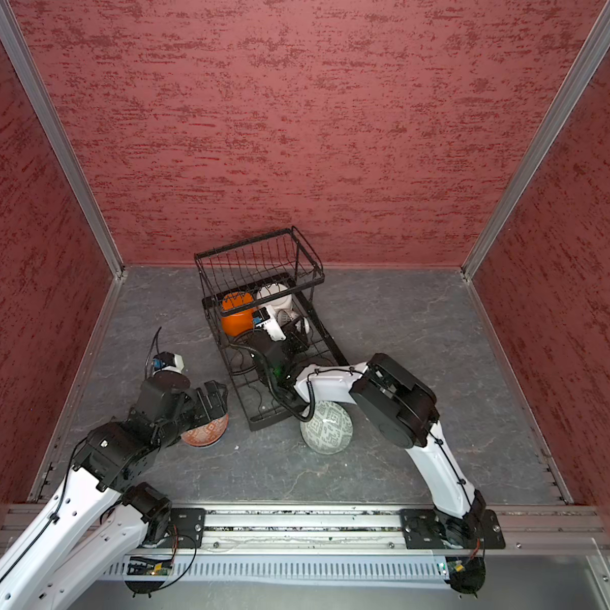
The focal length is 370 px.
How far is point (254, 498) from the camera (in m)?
0.793
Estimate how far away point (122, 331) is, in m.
1.076
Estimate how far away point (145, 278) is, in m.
1.211
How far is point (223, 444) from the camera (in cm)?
86.6
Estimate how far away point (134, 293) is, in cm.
117.6
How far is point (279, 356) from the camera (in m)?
0.771
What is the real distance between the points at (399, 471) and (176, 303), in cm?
76.8
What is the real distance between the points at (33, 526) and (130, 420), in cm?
15.9
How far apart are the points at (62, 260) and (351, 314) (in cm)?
81.6
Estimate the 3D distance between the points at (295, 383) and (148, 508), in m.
0.341
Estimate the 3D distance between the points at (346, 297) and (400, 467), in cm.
51.2
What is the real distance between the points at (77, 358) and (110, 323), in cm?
13.3
